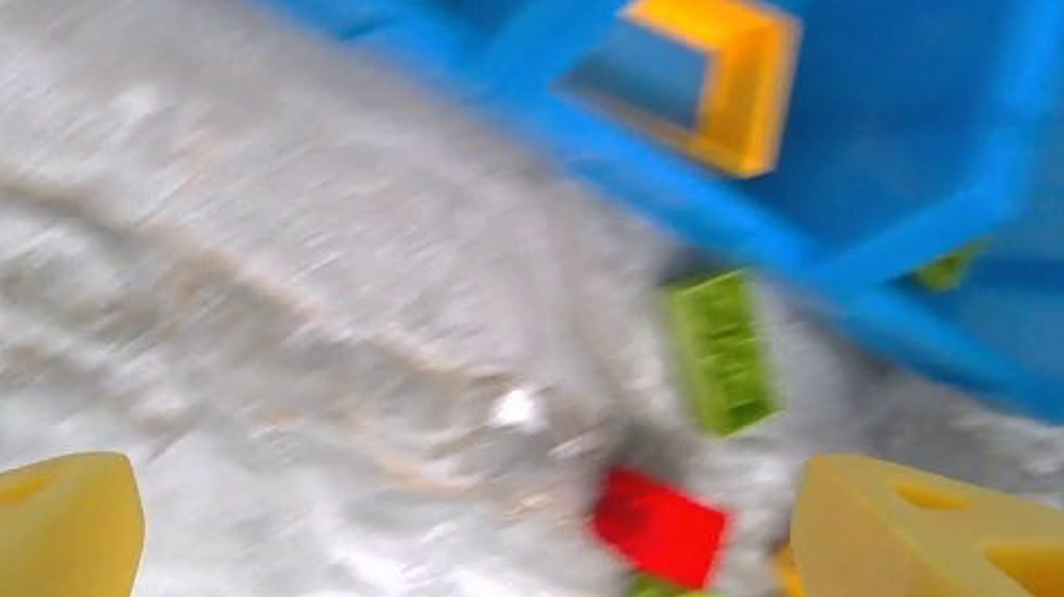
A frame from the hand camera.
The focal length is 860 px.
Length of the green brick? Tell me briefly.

Around 6.9 centimeters, longest side.

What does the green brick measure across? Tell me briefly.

About 3.7 centimeters across.

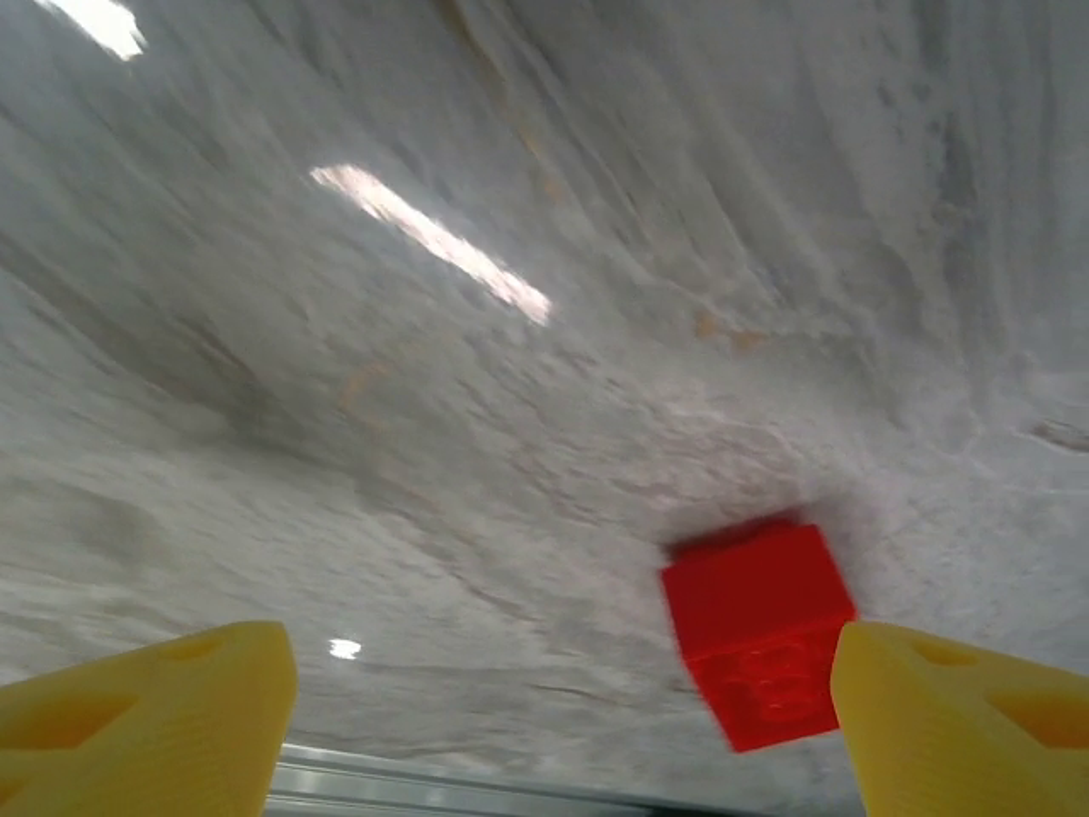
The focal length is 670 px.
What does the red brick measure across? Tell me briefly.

About 3.1 centimeters across.

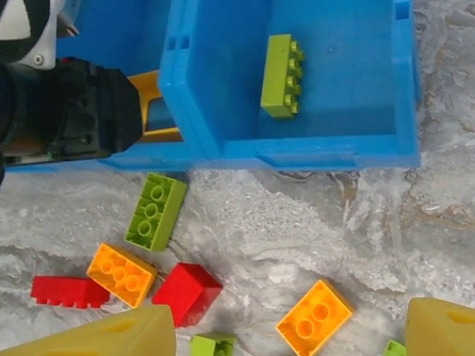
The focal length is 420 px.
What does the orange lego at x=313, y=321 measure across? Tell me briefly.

About 3.2 centimeters across.

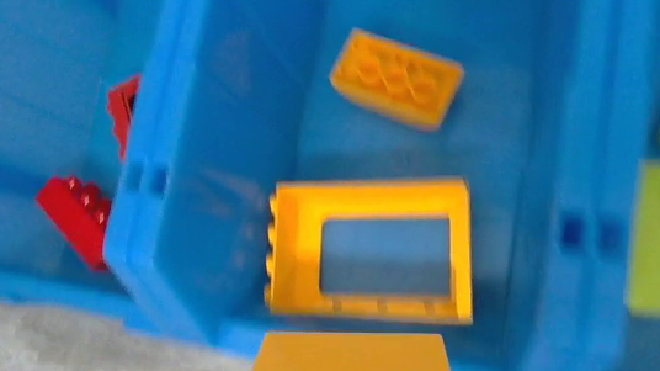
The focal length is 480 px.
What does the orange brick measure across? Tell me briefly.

About 3.7 centimeters across.

